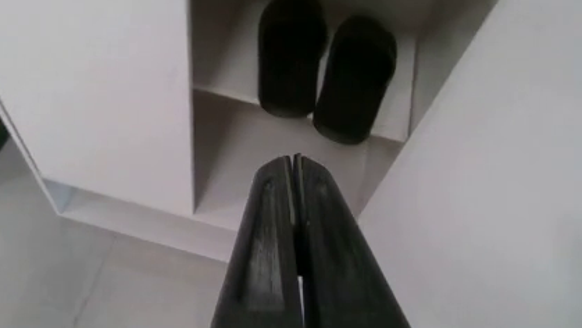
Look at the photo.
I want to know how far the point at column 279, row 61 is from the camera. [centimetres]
around 61cm
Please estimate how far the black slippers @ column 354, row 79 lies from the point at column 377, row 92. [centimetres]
around 3cm
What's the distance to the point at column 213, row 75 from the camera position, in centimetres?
around 61cm
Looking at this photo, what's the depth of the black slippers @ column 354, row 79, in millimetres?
around 595mm
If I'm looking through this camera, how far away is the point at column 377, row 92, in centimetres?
around 60cm
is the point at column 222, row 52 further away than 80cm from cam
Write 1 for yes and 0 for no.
0
